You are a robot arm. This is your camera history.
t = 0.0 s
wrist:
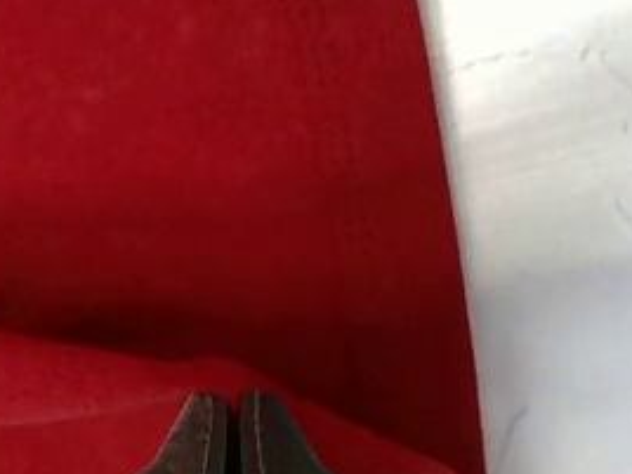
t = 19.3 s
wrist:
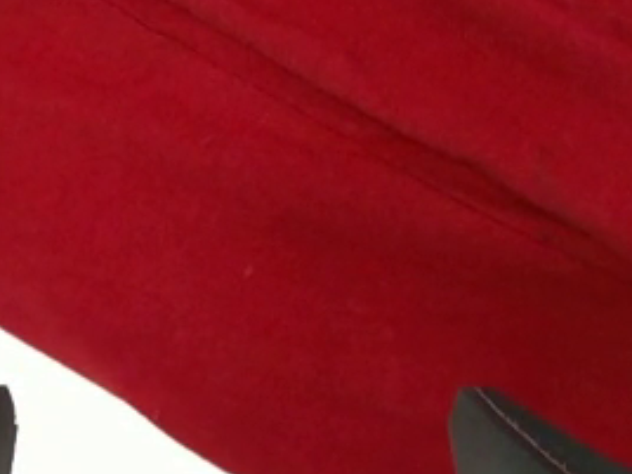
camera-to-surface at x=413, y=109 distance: 0.22m
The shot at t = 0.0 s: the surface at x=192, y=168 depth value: 0.19m
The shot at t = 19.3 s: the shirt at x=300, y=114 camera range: 0.23m
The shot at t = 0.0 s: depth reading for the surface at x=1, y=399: 0.20m
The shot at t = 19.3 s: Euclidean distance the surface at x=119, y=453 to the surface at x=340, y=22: 0.13m
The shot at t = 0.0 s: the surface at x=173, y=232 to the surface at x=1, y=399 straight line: 0.06m
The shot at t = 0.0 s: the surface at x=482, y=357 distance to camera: 0.19m
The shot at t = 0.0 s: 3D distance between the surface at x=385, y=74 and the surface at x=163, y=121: 0.05m
